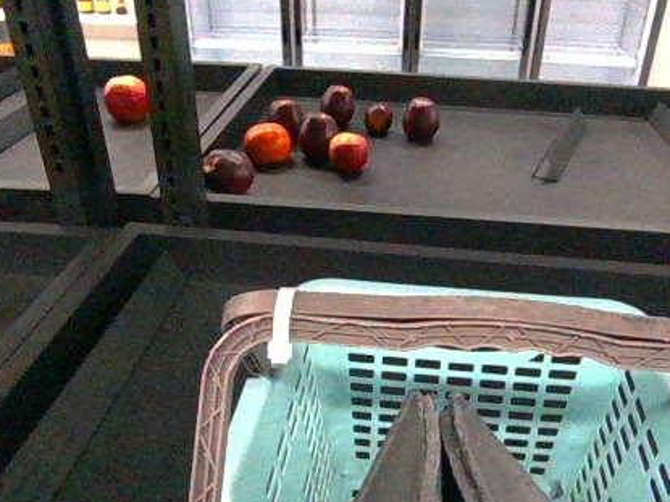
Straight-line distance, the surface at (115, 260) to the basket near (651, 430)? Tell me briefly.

About 623 millimeters.

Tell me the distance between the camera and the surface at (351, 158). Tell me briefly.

Roughly 1189 millimeters.

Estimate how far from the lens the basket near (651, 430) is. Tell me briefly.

About 419 millimeters.

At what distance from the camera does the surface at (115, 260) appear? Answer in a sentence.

The surface at (115, 260) sits about 800 millimeters away.

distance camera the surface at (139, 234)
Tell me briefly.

Depth: 852 millimeters.

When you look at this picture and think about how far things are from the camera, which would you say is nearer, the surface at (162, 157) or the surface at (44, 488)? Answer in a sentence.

The surface at (44, 488) is in front.

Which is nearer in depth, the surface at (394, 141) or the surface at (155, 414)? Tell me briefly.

the surface at (155, 414)

